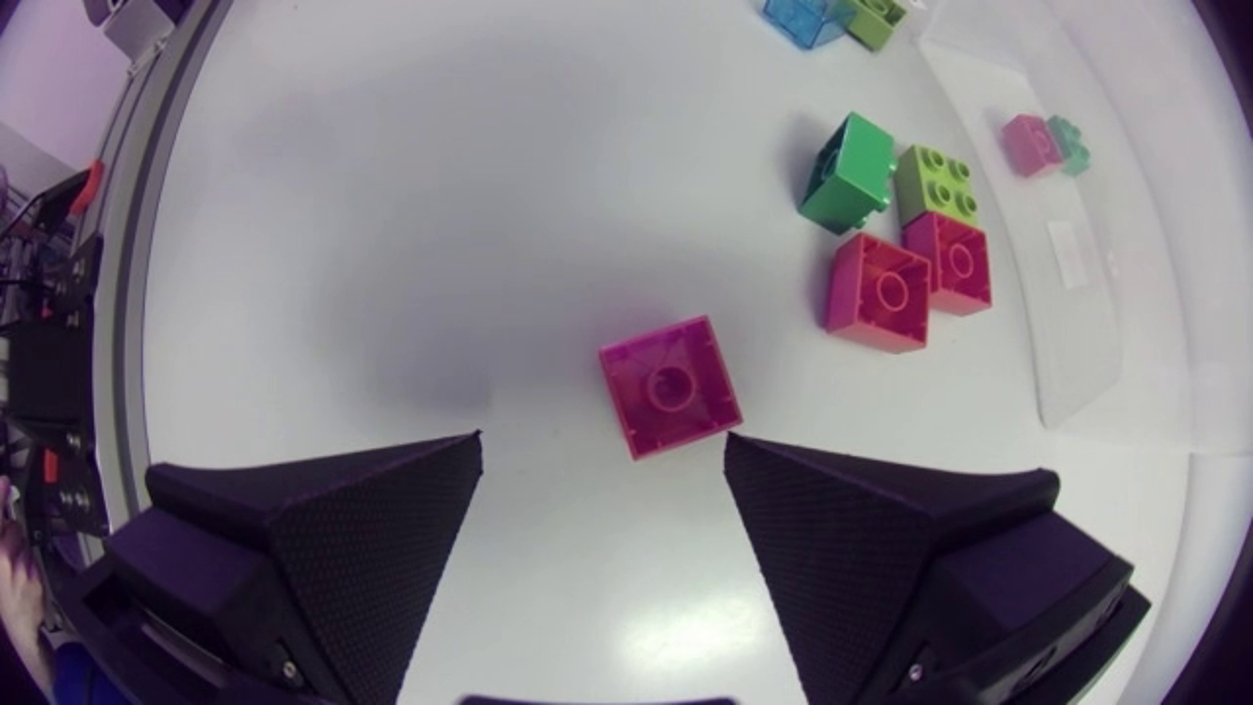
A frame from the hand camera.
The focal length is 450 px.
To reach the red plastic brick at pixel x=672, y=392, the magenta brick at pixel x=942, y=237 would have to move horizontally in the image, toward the left.
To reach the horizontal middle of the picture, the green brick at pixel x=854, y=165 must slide left.
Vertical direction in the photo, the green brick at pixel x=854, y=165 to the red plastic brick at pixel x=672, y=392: down.
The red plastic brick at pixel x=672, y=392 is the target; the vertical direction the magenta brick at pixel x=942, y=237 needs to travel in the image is down.
